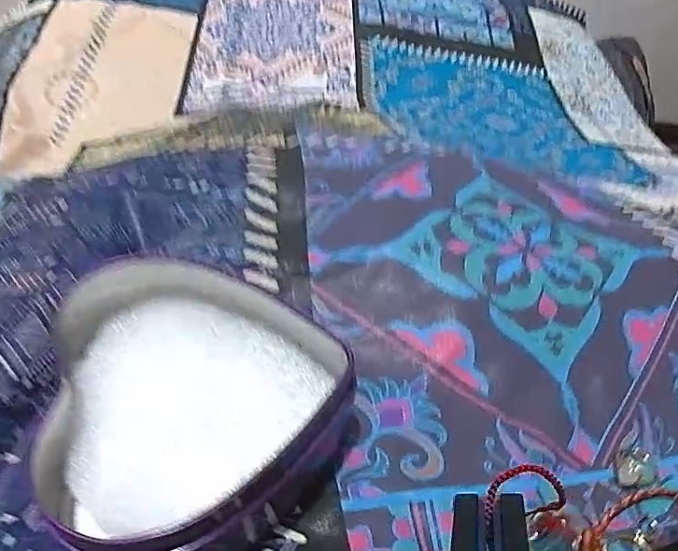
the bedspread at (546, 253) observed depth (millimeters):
235
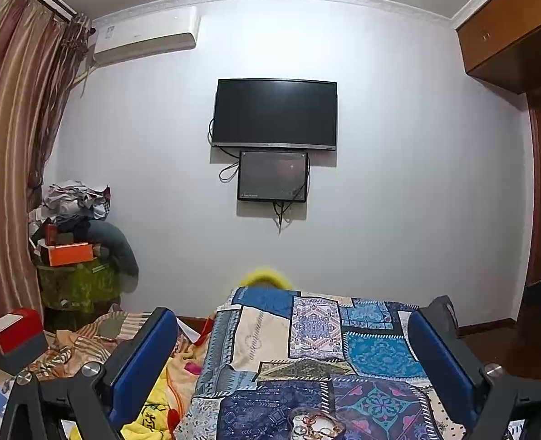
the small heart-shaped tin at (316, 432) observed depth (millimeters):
346
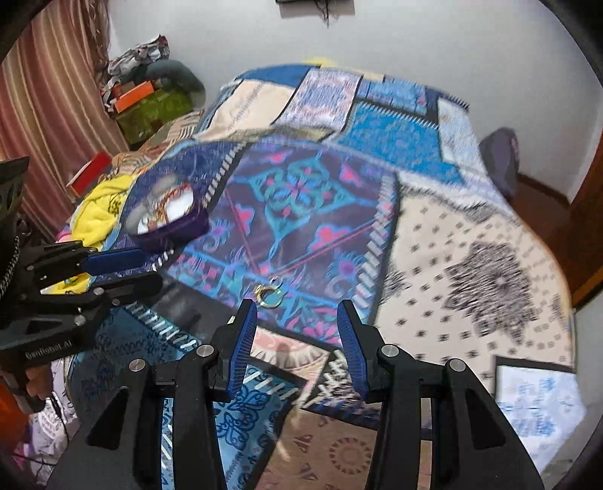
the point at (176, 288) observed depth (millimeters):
199
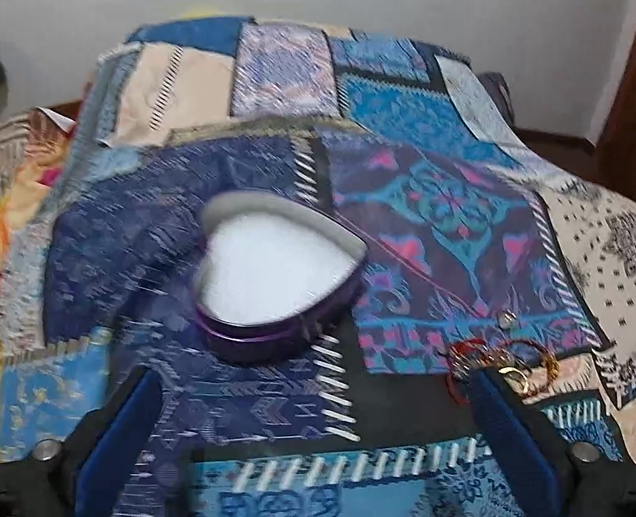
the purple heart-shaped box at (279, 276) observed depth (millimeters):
200
